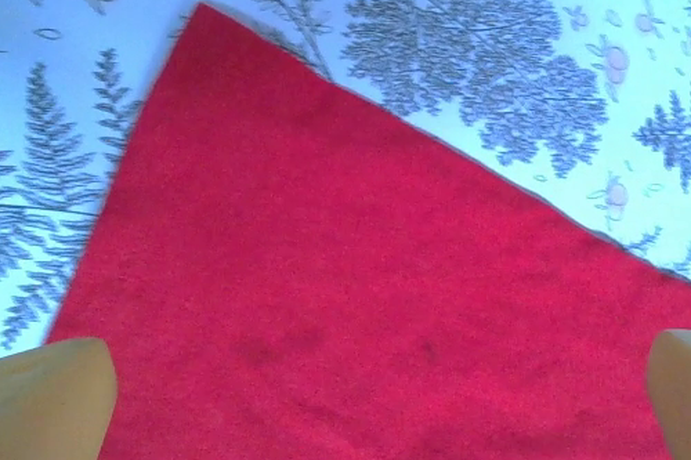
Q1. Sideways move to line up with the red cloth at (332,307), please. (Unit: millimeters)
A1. left: 15 millimeters

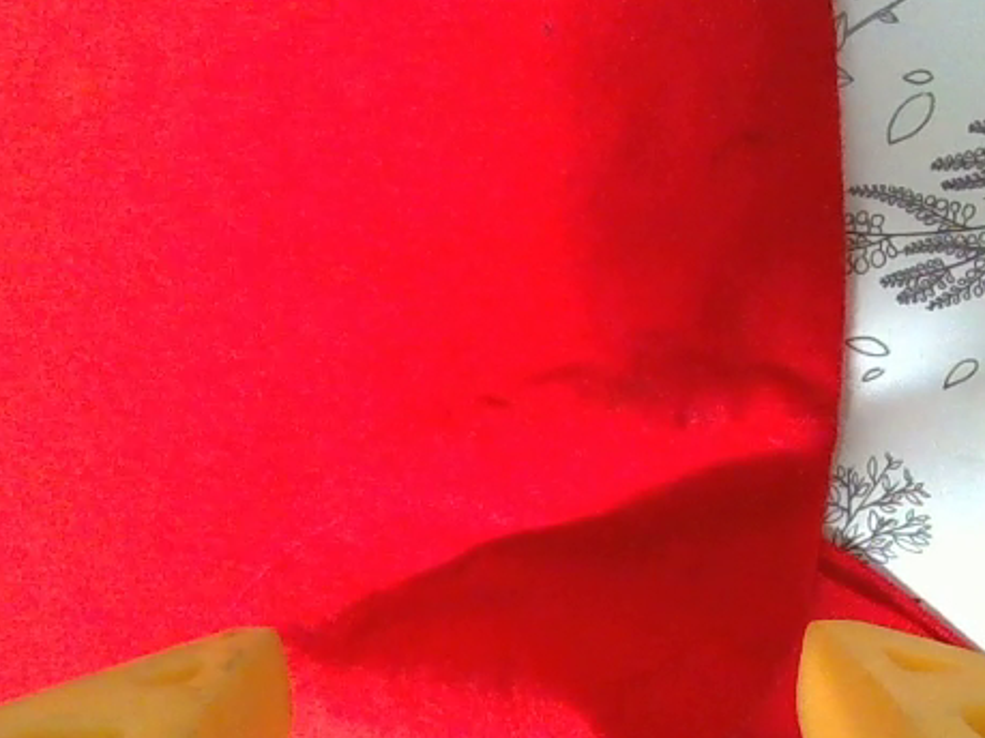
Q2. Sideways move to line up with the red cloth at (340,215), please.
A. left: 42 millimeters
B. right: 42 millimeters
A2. A

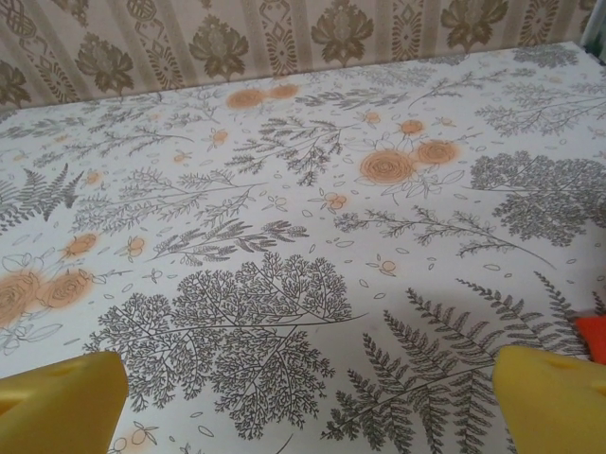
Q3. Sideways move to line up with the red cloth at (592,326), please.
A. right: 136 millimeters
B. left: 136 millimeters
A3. A

